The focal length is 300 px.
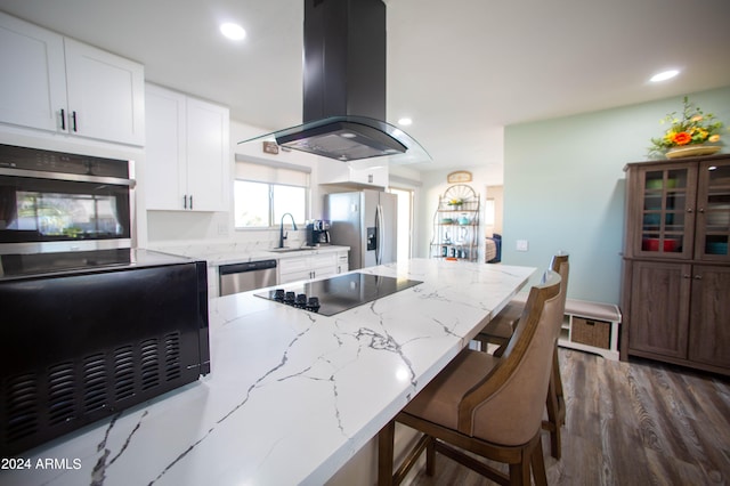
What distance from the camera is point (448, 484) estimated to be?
1493 millimetres

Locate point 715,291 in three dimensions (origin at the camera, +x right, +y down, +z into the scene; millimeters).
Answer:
(2786, 385, 2350)

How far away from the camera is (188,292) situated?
68 cm

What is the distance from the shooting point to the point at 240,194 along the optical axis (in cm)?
350

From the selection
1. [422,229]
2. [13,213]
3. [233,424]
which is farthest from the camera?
[422,229]

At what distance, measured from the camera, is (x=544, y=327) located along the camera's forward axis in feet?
2.92

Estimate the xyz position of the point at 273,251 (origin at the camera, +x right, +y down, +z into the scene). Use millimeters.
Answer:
(-1063, 99, 3426)

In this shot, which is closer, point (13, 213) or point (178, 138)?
point (13, 213)

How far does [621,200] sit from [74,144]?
177 inches

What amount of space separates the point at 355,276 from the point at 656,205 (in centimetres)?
273

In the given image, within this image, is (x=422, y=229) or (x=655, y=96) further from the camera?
(x=422, y=229)

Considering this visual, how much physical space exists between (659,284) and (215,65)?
13.3ft

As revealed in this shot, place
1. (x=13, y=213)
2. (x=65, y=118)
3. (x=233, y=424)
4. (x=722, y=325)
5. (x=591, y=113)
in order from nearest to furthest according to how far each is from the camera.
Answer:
1. (x=233, y=424)
2. (x=13, y=213)
3. (x=65, y=118)
4. (x=722, y=325)
5. (x=591, y=113)

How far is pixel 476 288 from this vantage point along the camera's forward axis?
171 centimetres

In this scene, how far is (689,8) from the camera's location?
1605 mm

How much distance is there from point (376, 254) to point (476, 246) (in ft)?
8.56

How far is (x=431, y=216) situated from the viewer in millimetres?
6551

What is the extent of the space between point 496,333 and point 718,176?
7.97 feet

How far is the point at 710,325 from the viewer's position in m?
2.37

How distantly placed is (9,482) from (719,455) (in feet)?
9.35

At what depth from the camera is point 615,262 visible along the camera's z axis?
3.01m

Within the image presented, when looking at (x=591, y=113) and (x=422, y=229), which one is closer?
(x=591, y=113)

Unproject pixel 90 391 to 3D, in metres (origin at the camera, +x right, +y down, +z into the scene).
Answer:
(-0.50, 0.27, 0.54)
